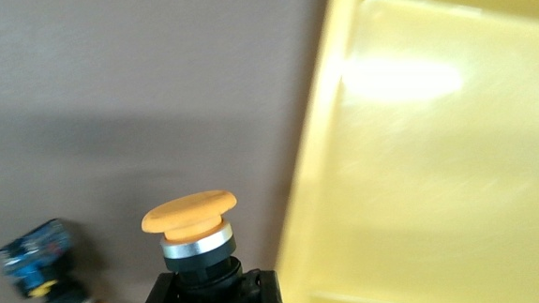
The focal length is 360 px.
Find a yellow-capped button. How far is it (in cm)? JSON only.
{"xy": [187, 219], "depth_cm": 13.5}
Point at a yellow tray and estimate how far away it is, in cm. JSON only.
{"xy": [411, 234], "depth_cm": 26.0}
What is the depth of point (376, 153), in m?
0.252
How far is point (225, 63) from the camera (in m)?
0.243
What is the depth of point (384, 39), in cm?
24.0
